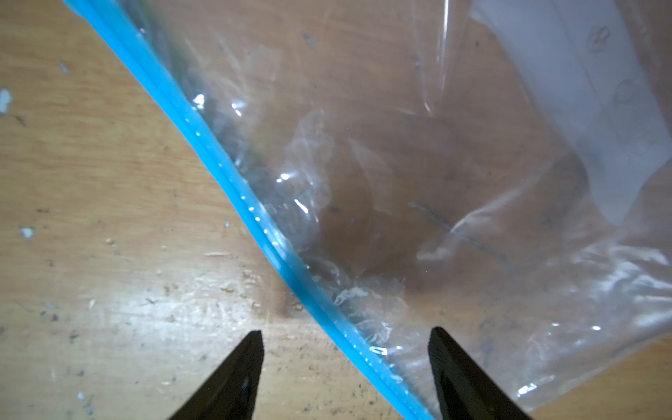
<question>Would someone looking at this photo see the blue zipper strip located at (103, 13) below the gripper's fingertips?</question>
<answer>No.</answer>
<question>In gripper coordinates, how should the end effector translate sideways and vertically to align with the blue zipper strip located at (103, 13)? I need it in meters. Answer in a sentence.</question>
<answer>The in-plane displacement from the gripper axis to the blue zipper strip located at (103, 13) amounts to 0.080 m to the left and 0.107 m up.</answer>
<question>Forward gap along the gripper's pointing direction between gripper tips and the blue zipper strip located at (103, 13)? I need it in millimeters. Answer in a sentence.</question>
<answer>In the gripper's forward direction, the gap from the tips to the blue zipper strip located at (103, 13) measures 34 mm.</answer>
